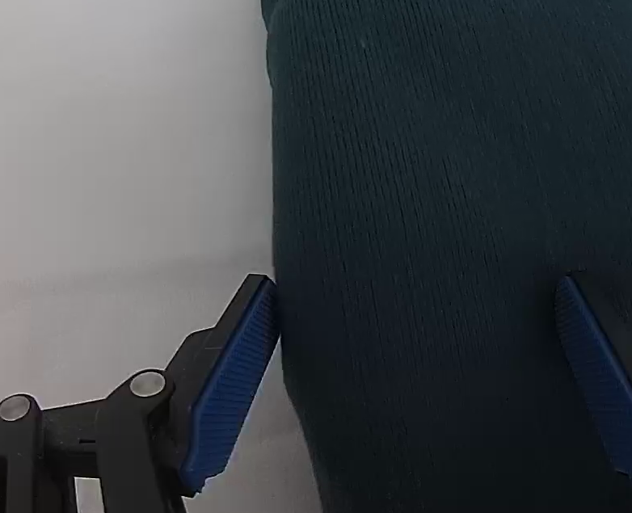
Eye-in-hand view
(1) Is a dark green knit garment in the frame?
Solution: Yes
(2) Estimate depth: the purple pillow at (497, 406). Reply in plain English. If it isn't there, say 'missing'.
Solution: missing
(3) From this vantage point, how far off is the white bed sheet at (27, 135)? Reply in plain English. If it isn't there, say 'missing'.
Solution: The depth is 22 cm.
